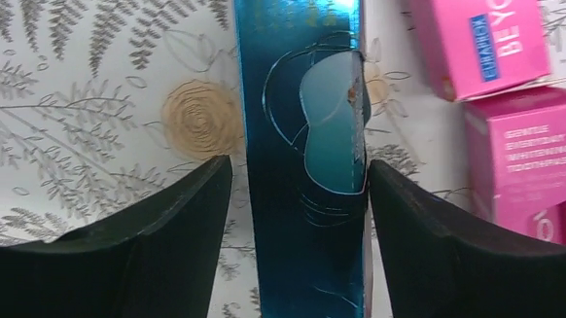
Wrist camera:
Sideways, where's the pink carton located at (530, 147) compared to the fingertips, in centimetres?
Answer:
8.5 cm right
